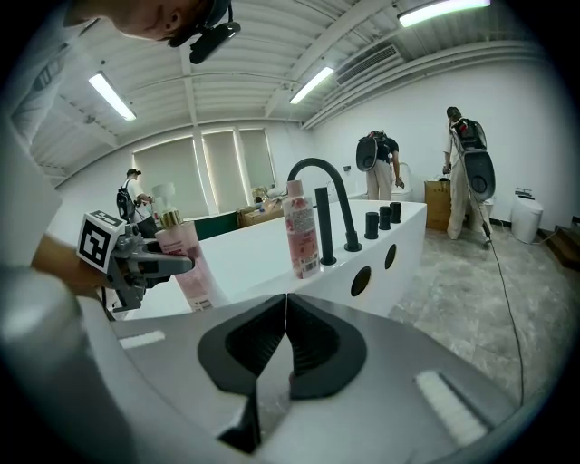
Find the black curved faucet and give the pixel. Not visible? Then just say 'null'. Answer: (344, 206)
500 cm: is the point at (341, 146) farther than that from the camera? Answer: Nope.
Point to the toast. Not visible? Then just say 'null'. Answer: null
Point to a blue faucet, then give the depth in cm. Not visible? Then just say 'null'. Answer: null
